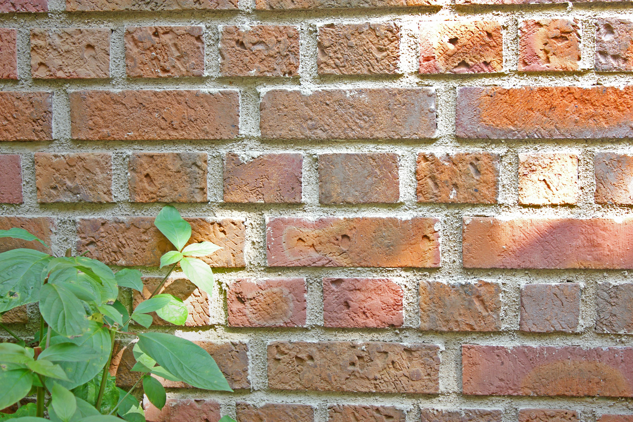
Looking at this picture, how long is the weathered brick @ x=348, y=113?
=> 217mm.
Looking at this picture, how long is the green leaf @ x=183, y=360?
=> 110mm.
